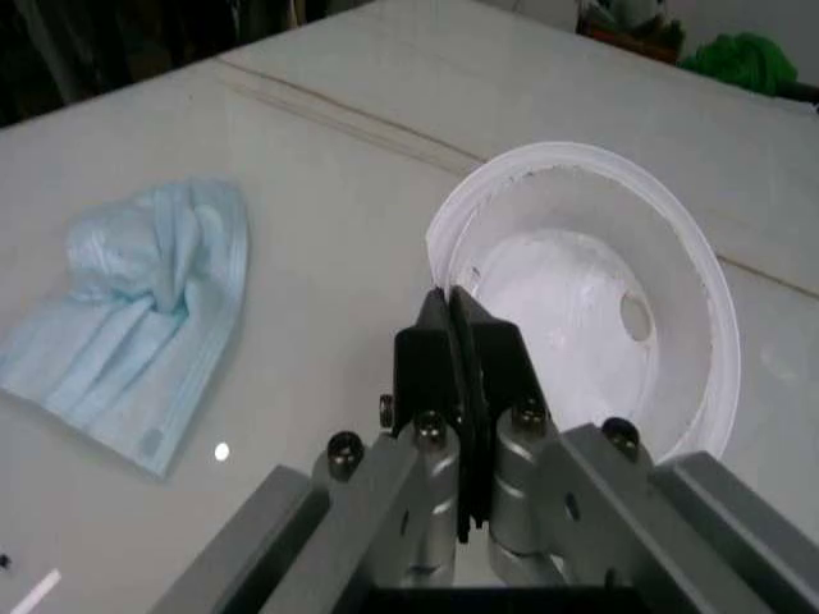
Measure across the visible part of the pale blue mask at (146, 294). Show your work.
Actual span ≈ 14.1 cm
Endpoints: (73, 425), (210, 181)
Span in the image = sqrt((210 - 73)^2 + (425 - 181)^2) = 280 px
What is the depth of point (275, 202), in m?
0.264
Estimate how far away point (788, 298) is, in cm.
25.1
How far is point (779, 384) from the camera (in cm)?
21.0
